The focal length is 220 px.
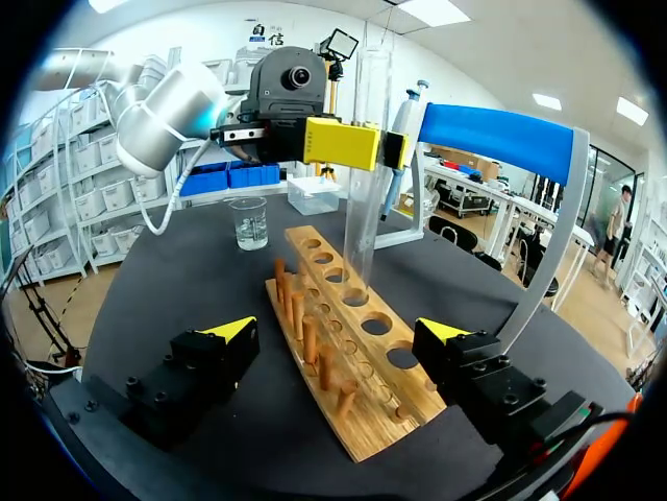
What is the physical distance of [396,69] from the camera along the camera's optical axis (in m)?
2.18

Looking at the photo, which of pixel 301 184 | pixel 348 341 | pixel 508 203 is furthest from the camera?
pixel 508 203

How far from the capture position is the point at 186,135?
21.5cm

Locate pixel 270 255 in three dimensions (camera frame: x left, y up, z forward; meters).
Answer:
(0.115, -0.019, 0.365)

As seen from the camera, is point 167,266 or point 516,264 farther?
point 516,264

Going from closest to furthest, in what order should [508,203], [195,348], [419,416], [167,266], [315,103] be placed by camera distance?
[195,348], [419,416], [315,103], [167,266], [508,203]

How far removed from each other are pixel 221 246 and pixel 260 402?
30.6 centimetres

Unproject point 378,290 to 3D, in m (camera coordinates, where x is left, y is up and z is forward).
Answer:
(-0.058, -0.065, 0.300)

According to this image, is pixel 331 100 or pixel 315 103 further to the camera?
pixel 331 100

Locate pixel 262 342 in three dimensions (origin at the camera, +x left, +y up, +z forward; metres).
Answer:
(0.082, -0.107, 0.211)

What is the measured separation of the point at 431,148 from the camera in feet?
9.89

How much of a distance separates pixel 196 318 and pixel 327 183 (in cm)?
44.9

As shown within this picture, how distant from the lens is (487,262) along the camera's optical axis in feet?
4.28

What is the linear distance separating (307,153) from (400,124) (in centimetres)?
22.7

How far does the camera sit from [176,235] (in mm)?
407

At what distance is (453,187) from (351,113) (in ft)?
5.92

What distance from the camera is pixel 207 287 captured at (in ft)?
0.91

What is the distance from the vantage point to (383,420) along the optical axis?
0.430 ft

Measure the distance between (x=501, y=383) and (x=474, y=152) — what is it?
0.852 ft

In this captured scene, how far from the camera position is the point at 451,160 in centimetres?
277.6

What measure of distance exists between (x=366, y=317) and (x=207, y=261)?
0.31m

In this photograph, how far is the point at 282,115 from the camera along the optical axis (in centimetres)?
15.1

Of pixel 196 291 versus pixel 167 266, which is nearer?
pixel 196 291
